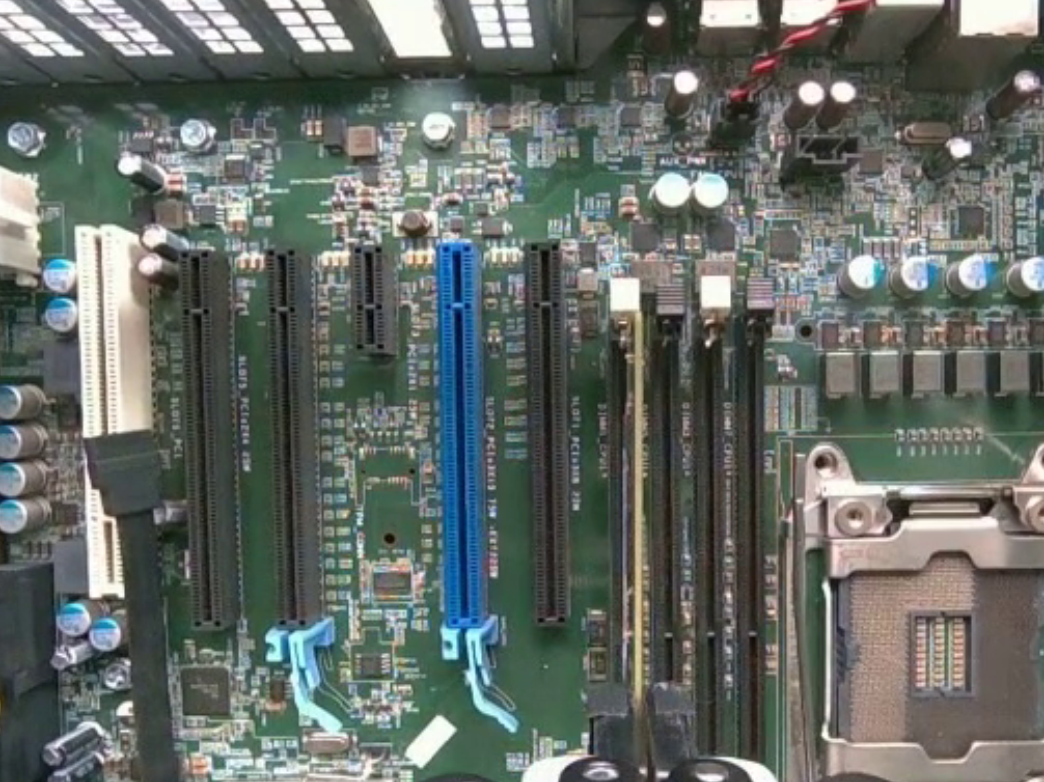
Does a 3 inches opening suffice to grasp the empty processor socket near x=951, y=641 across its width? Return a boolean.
True

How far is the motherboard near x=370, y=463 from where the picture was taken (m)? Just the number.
0.201

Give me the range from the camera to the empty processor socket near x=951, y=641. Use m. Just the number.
0.200

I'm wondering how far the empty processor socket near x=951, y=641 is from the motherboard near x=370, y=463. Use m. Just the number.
0.150

